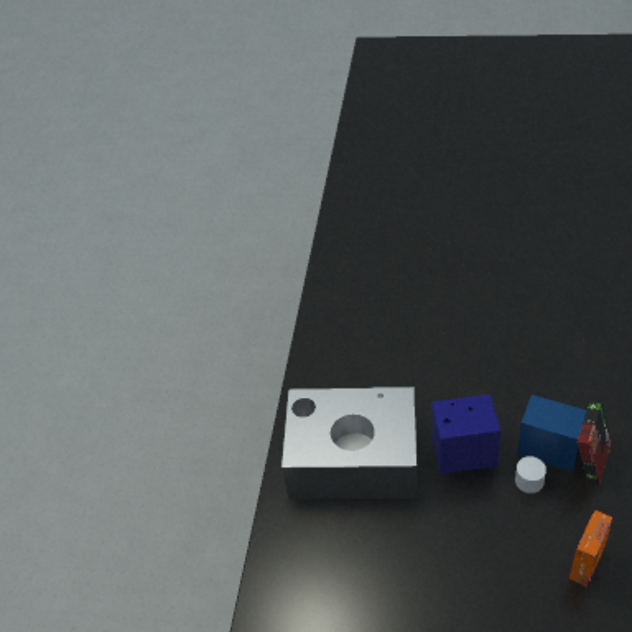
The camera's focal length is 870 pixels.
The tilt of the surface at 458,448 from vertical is 0 degrees.
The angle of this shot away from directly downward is 44 degrees.
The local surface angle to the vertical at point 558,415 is 90 degrees.
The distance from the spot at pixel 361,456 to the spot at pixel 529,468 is 19.2 cm.
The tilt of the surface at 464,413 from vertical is 89 degrees.
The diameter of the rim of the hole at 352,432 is 5.1 cm.
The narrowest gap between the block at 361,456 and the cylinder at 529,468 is 11.3 cm.
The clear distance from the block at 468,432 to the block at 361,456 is 2.0 cm.
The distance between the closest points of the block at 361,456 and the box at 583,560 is 18.5 cm.
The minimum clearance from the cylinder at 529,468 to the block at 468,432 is 2.4 cm.
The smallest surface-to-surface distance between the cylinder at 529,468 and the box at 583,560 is 7.6 cm.
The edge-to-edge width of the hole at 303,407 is 2.9 cm.
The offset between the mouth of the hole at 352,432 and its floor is 3.7 cm.
